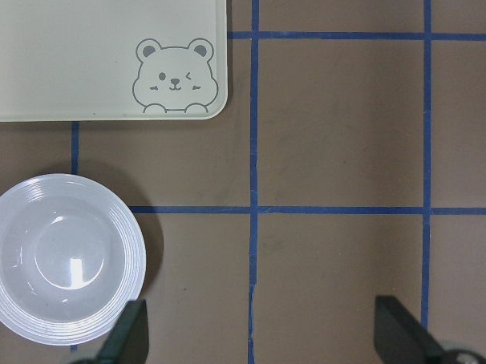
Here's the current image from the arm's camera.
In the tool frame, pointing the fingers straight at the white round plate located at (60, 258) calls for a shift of 9.6 inches left and 3.8 inches down.
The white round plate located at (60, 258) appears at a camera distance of 19.9 inches.
